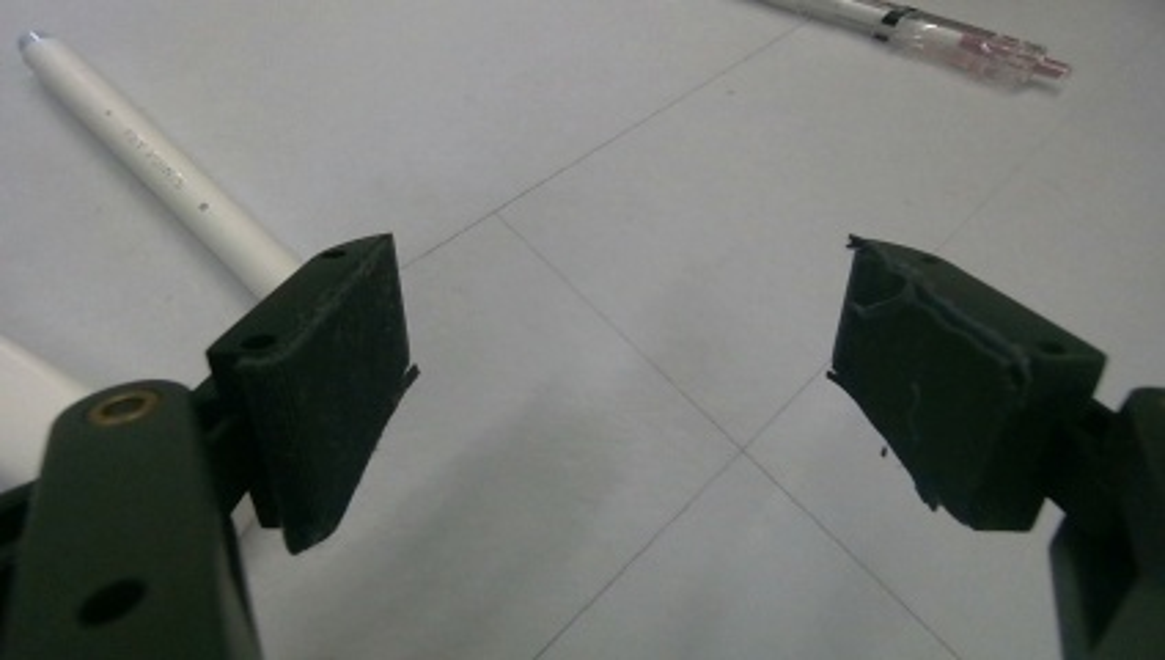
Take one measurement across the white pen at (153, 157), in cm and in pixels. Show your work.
True size: about 1.2 cm
Endpoints: (136, 175), (169, 142)
Size in pixels = sqrt((169 - 136)^2 + (175 - 142)^2) = 47 px
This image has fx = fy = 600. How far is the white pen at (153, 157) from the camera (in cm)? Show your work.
Depth = focal length * true size / size in pixels = 600 * 1.2 / 47 = 15.3 cm
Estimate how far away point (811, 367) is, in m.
0.151
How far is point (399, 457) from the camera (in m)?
0.132
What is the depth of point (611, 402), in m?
0.143
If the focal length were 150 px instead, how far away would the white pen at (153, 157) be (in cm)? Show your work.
Depth = focal length * true size / size in pixels = 150 * 1.2 / 47 = 3.8 cm
